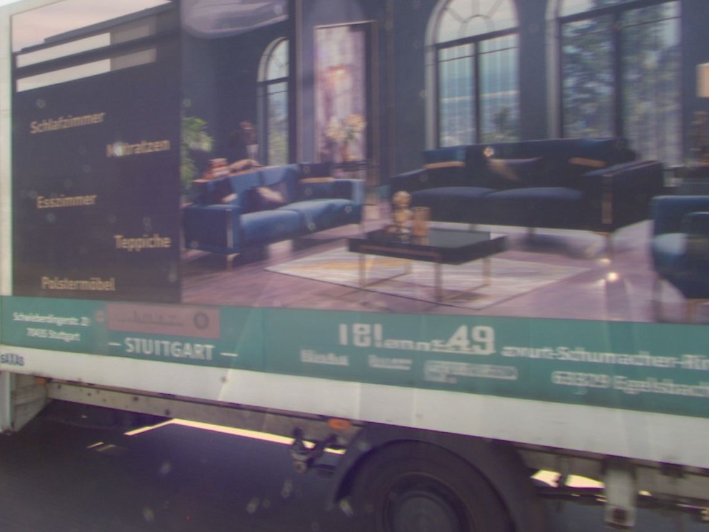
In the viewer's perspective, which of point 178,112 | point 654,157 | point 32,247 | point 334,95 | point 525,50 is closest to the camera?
point 654,157

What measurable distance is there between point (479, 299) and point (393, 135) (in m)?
0.73

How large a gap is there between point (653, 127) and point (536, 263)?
1.92 ft

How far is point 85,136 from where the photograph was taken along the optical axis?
12.0ft

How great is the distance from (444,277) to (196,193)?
4.17 feet

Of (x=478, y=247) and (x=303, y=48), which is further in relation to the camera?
(x=303, y=48)

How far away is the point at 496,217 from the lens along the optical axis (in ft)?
8.14

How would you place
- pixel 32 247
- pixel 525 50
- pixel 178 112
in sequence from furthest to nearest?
1. pixel 32 247
2. pixel 178 112
3. pixel 525 50

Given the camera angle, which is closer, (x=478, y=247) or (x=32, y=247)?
(x=478, y=247)

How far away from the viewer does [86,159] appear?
142 inches

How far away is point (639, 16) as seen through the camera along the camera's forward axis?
230 cm

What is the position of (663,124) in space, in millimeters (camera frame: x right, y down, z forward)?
(1041, -468, 2307)

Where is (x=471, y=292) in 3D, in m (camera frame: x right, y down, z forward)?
(0.44, 0.10, 2.52)

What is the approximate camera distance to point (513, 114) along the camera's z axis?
8.07ft

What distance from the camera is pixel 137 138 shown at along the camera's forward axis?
10.3 ft

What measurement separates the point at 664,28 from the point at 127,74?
7.98 ft

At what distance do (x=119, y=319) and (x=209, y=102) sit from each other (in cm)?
122

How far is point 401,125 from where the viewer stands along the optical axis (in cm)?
259

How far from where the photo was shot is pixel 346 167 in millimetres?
2701

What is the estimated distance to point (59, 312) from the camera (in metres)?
3.58

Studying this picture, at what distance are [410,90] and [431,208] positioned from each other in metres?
0.47

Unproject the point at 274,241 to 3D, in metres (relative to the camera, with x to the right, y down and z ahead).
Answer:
(-0.37, -0.11, 2.85)
